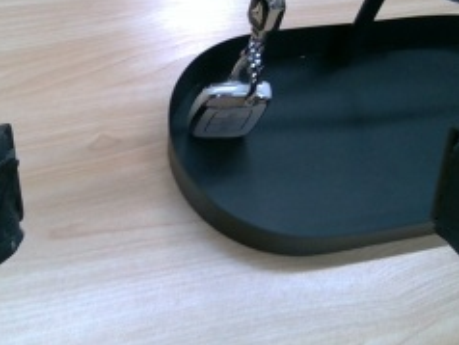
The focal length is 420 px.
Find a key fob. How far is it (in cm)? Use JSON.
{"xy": [226, 110], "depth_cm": 23.1}
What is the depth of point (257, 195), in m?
0.26
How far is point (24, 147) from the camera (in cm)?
27.4
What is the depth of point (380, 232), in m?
0.22
